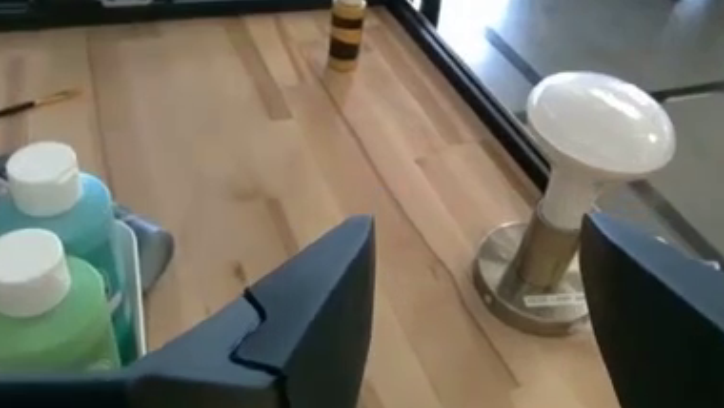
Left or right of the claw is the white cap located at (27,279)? Left.
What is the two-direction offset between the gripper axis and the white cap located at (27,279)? 0.160 m left; 0.072 m down.
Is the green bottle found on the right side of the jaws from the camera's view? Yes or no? No.
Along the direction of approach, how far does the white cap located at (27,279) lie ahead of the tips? 0.098 m.
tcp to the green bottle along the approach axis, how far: 0.102 m.
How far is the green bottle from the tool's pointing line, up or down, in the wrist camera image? 0.091 m down.
